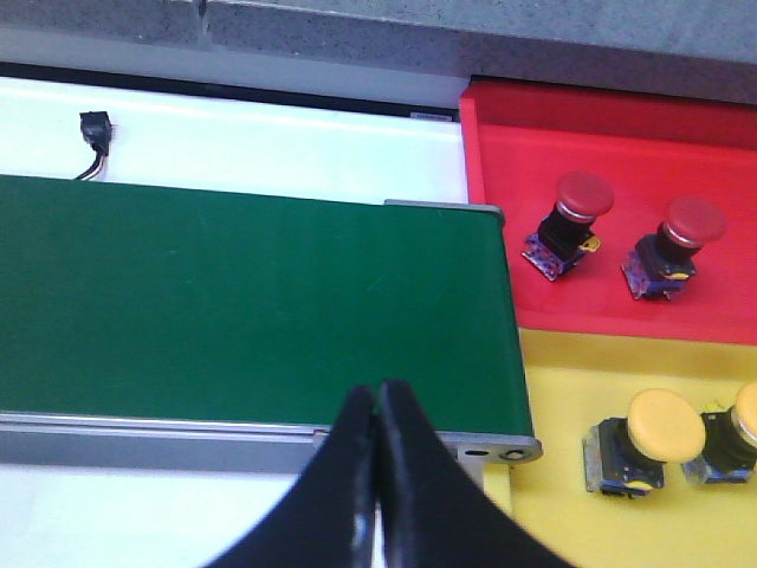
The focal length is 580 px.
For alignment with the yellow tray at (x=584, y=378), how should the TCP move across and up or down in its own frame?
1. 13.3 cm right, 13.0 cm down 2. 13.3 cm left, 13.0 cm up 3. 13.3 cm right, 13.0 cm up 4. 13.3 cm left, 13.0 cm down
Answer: 1. 13.3 cm right, 13.0 cm down
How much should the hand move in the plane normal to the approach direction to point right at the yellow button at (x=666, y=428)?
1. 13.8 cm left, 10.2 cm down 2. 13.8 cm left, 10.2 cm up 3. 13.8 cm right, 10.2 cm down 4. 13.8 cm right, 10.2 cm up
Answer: 3. 13.8 cm right, 10.2 cm down
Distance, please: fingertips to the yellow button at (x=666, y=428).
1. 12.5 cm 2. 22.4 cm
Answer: 2. 22.4 cm
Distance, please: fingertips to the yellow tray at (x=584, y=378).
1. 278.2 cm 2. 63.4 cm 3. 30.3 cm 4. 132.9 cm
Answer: 3. 30.3 cm
